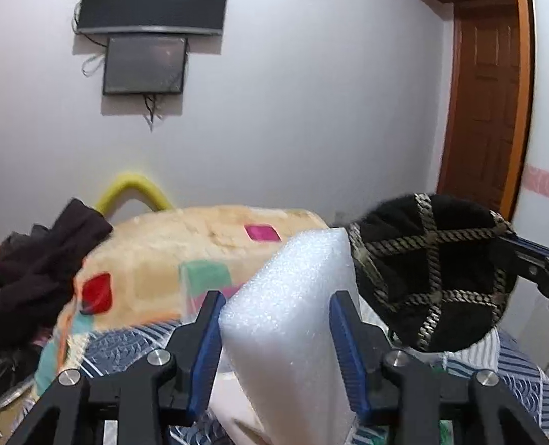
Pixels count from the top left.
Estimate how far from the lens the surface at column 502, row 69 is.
Roughly 58.3 in from the viewpoint.
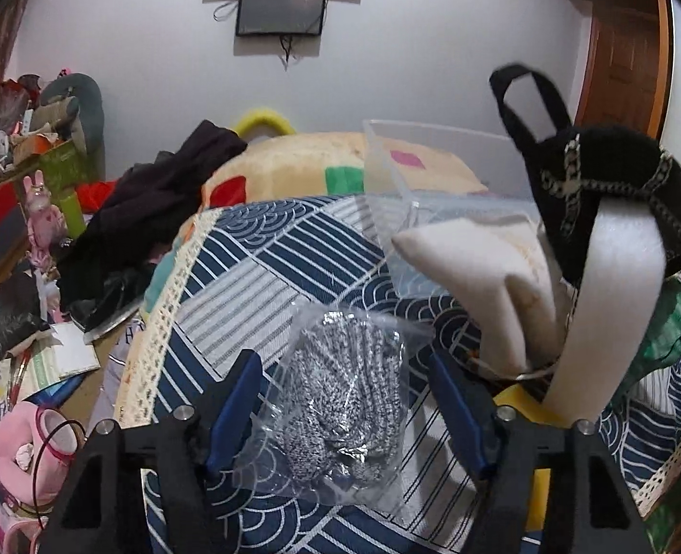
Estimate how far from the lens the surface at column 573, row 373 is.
Roughly 3.2 in from the viewpoint.
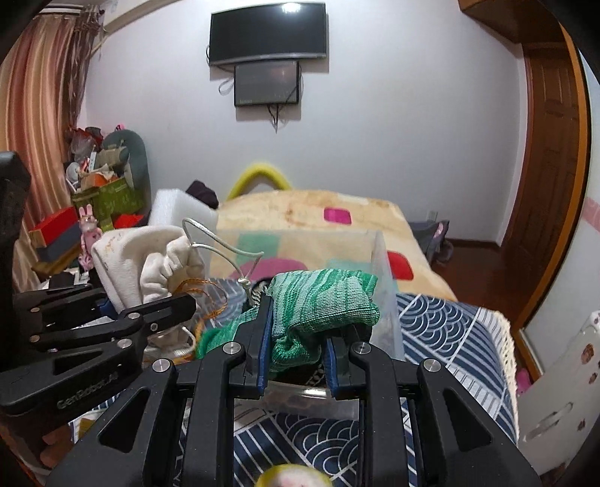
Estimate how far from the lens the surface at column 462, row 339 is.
Roughly 6.7 in from the viewpoint.
